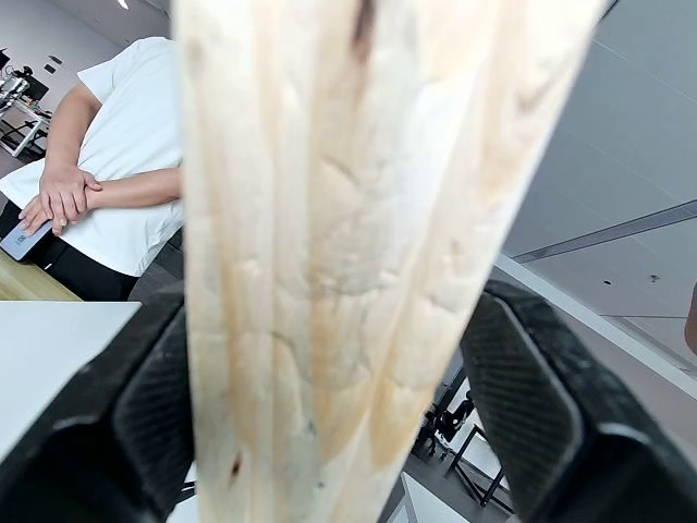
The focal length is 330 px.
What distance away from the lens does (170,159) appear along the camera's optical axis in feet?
3.016

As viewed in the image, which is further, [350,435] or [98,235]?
[98,235]

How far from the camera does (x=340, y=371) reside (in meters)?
0.062

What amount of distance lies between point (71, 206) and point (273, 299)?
1018mm

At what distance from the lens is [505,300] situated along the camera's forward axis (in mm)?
66

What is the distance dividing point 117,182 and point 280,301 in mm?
1024

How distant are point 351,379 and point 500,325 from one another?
0.032 m

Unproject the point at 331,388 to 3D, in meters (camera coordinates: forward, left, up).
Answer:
(0.063, 0.003, -0.023)

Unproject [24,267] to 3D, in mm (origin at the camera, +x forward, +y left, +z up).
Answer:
(812, 798, 7)

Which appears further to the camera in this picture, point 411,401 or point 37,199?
point 37,199

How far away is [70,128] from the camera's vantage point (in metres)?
0.870

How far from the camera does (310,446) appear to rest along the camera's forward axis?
0.066m

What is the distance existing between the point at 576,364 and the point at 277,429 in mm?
55

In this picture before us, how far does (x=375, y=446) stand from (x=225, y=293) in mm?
43

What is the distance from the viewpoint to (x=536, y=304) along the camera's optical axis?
6.5cm

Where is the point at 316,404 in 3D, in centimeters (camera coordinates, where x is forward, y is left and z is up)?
(6.4, 0.6, -2.6)

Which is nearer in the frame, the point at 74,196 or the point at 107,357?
the point at 107,357

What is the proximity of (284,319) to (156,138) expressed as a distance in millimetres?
1058

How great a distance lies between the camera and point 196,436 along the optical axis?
0.068m

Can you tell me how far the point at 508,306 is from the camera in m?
0.065

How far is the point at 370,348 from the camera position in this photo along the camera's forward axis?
0.062m
